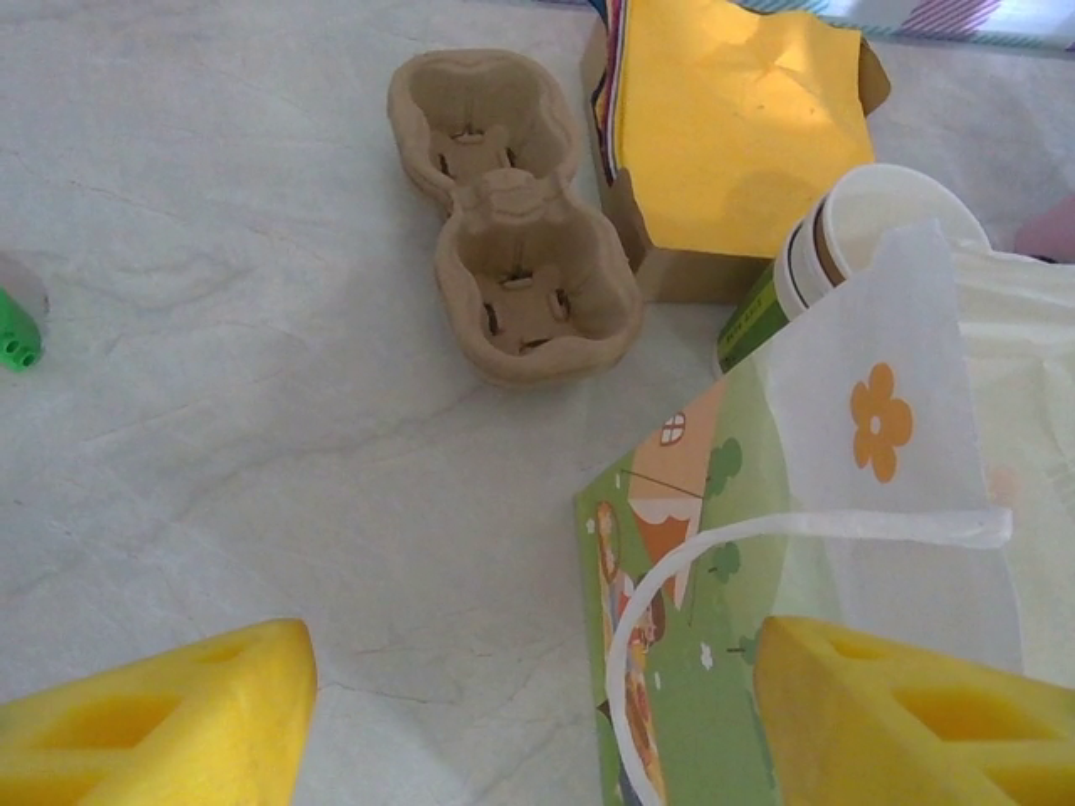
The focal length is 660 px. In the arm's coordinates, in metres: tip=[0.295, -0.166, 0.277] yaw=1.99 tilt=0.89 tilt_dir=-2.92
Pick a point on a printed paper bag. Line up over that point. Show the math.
Printed paper bag: at (845, 418)
Where the gripper would land: (409, 684)
Error right in the image ≈ 0.084 m
Error up in the image ≈ 0.054 m
Image right, in the arm's axes = (cos(yaw), sin(yaw)) = (cos(1.99), sin(1.99)) = (-0.407, 0.913)
Image up, in the arm's axes = (-sin(yaw), cos(yaw)) = (-0.913, -0.407)
Move = error right × image right + error up × image up = 0.084 × (-0.407, 0.913) + 0.054 × (-0.913, -0.407) = (-0.083, 0.055) m
Goal = tip + move = (0.295, -0.166) + (-0.083, 0.055) = (0.212, -0.111) m
Length of the move = √((-0.083)² + 0.055²) = 0.100 m
Lined up already (within 0.02 m)? 0.100 ≥ 0.02, so no
